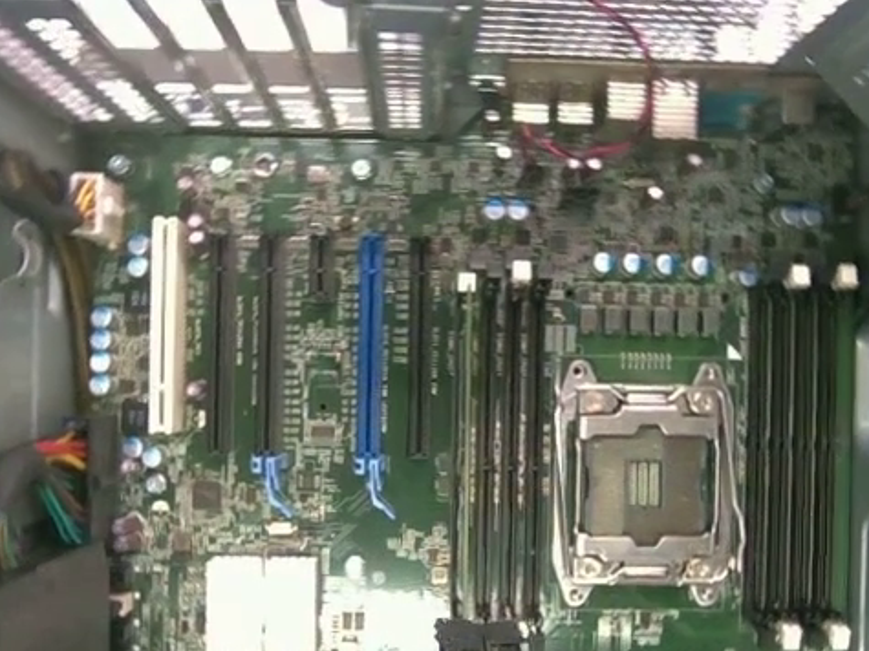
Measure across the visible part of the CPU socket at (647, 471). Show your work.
Real size ≈ 8.3 cm
Edge pixels: (647, 386), (647, 584)
Size in pixels = 584 - 386 = 198 px
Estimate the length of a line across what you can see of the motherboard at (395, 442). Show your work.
Real size ≈ 30.5 cm
Edge pixels: (122, 448), (847, 433)
Size in pixels = √((847 - 122)² + (448 - 433)²) = 725 px
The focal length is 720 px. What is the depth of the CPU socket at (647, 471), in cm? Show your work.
Distance from the camera = focal length · real size / size in pixels = 720 · 8.3 / 198 = 30.2 cm
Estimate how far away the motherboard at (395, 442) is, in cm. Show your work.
Distance from the camera = focal length · real size / size in pixels = 720 · 30.5 / 725 = 30.3 cm
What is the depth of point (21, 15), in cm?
20.2
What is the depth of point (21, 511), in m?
0.25
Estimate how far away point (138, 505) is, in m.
0.30
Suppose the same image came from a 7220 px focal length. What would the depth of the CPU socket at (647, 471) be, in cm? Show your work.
Distance from the camera = focal length · real size / size in pixels = 7220 · 8.3 / 198 = 302.7 cm
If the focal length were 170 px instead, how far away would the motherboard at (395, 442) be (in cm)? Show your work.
Distance from the camera = focal length · real size / size in pixels = 170 · 30.5 / 725 = 7.2 cm
